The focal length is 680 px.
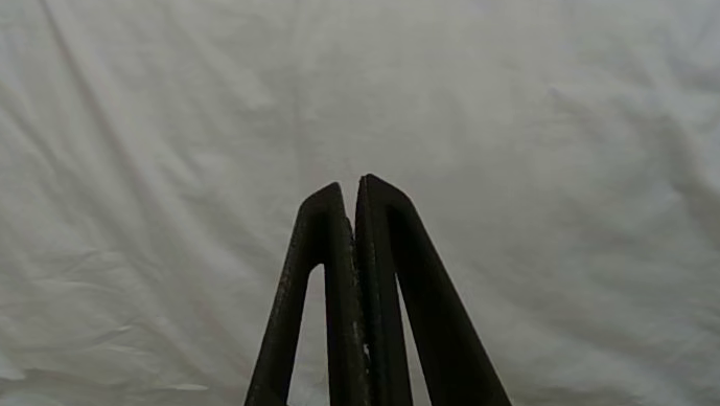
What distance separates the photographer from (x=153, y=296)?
508 millimetres

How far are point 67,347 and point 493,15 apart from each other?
1.329 ft

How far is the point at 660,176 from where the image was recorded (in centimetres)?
47.2

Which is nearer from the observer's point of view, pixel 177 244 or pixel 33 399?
pixel 177 244

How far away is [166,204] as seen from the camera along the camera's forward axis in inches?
18.83

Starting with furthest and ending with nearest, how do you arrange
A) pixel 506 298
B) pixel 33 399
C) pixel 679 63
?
pixel 33 399 → pixel 506 298 → pixel 679 63

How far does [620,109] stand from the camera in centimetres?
46.4

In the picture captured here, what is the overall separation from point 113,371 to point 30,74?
0.24 m

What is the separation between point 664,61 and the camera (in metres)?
0.46

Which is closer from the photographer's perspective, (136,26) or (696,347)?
(136,26)

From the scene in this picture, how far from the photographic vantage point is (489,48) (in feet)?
1.53

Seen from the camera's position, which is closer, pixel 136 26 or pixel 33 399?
pixel 136 26

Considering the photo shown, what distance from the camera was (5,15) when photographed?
0.47 meters

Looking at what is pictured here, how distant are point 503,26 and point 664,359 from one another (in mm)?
269

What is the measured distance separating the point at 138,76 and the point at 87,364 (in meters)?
0.24

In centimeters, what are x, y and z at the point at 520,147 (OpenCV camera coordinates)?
(10.5, -3.7, 46.9)

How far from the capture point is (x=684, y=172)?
47.1cm

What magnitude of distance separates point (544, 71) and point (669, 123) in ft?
0.28

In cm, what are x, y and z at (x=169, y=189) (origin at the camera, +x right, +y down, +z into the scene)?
(-13.5, -1.0, 47.8)

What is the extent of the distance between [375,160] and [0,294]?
31.3cm

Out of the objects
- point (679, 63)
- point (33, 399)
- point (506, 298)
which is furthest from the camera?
point (33, 399)

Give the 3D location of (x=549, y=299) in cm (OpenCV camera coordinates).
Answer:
(13.4, 7.0, 50.5)

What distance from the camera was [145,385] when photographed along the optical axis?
553mm
